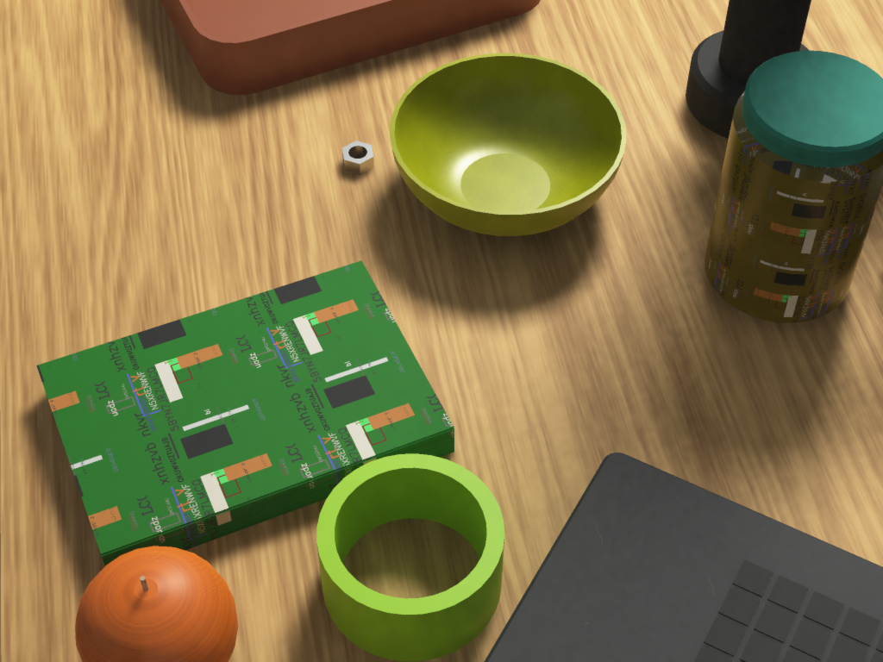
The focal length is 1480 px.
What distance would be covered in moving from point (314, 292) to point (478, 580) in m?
0.229

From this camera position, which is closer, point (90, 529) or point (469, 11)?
point (90, 529)

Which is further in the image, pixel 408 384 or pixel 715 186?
pixel 715 186

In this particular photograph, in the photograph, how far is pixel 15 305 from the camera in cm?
89.5

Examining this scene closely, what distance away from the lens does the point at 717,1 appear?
1082 millimetres

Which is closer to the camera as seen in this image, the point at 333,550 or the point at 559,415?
the point at 333,550

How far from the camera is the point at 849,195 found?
80.0cm

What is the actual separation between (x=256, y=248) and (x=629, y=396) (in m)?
0.251

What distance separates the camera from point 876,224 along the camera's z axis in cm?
93.8

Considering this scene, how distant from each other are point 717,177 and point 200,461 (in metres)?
0.391

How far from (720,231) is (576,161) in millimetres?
131

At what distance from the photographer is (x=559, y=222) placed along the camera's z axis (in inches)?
35.15

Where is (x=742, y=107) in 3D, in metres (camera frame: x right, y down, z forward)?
(0.165, -0.122, 0.811)

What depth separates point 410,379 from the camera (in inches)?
32.68

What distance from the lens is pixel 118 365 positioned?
0.837 metres

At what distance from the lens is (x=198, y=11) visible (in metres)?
1.070

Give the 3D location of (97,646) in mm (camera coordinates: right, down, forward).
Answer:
(-159, 146, 686)

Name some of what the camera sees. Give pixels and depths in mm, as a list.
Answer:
- nut (355,153): 974 mm
